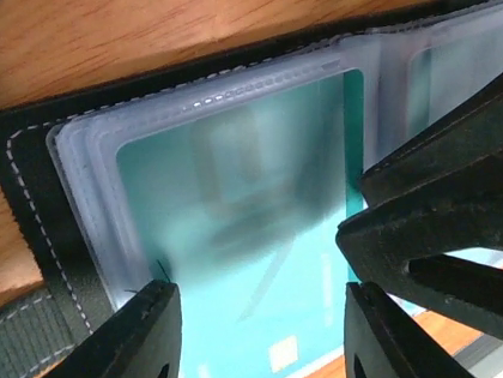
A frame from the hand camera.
Horizontally in the image, which side of the card holder @ (x=91, y=167) is the gripper on? Right.
With the teal credit card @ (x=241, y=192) as the goal, is the required motion of the card holder @ (x=91, y=167) to the left or to the right in the image? Right.
